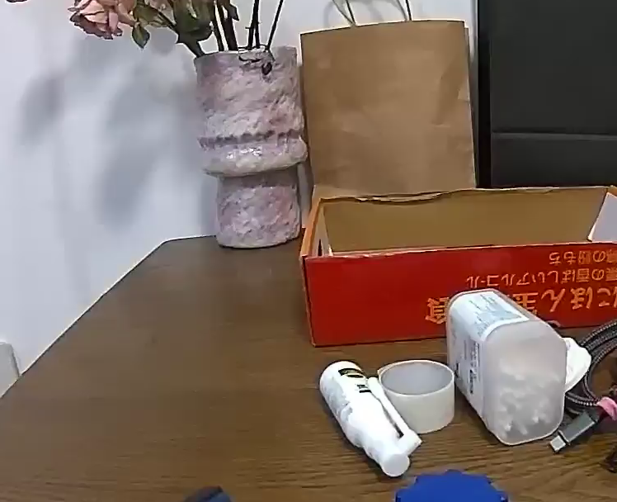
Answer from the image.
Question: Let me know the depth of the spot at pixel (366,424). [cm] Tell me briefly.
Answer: I'd say 31.0 centimetres.

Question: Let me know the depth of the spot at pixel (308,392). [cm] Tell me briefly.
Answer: I'd say 39.8 centimetres.

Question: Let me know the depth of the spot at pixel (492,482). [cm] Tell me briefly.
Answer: I'd say 28.3 centimetres.

